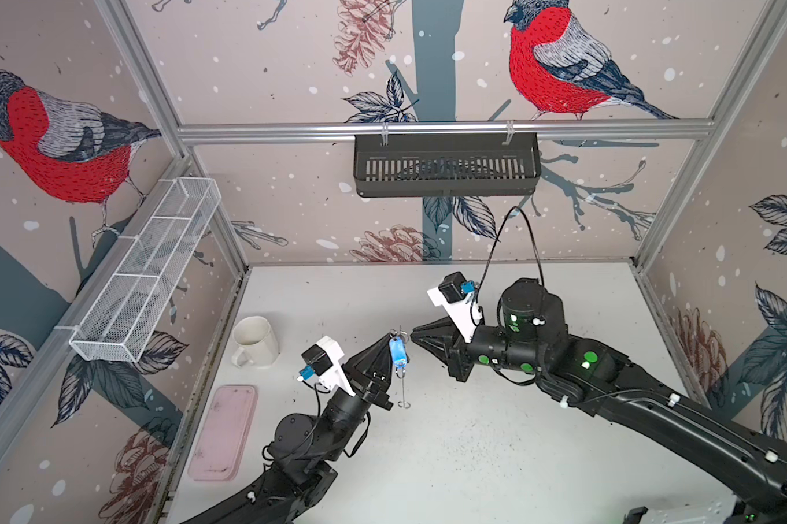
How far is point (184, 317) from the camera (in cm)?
103.2
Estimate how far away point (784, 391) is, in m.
0.770
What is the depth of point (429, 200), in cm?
114.6
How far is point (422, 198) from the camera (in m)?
1.144
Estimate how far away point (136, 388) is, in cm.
85.2
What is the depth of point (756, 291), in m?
0.828
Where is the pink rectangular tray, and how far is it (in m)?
(222, 442), 0.889 m
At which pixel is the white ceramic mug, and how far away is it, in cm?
(252, 335), 100.9 cm
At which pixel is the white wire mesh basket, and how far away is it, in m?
(124, 315), 0.734 m
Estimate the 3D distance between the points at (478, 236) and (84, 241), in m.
0.919
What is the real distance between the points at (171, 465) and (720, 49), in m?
1.447
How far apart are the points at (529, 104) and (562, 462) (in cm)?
78.4
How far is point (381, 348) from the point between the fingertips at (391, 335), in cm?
2.7
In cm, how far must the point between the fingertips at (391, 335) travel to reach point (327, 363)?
12.1
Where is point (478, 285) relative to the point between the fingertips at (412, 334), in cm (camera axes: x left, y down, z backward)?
-8.8, -7.4, 10.0
